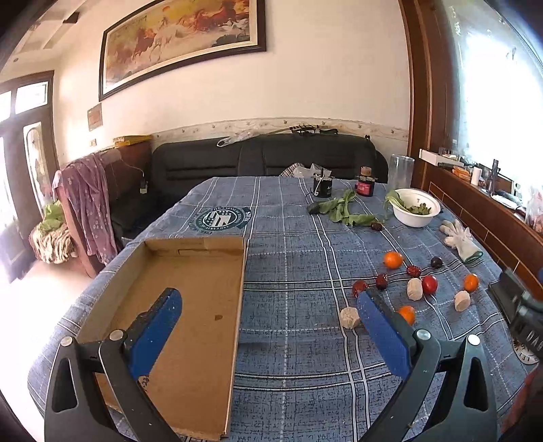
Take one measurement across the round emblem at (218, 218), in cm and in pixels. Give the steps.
Physical size ≈ 14.1 cm
Edge pixels: (194, 220), (251, 216)
Size in the image = sqrt((251 - 194)^2 + (220 - 216)^2) = 57 px
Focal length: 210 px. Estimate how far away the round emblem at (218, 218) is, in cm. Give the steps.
Depth = focal length * physical size / size in the image = 210 * 14.1 / 57 = 51.9 cm
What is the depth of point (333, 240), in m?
0.40
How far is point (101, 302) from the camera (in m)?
0.21
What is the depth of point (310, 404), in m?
0.15
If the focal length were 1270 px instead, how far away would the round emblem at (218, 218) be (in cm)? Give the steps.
Depth = focal length * physical size / size in the image = 1270 * 14.1 / 57 = 314.2 cm
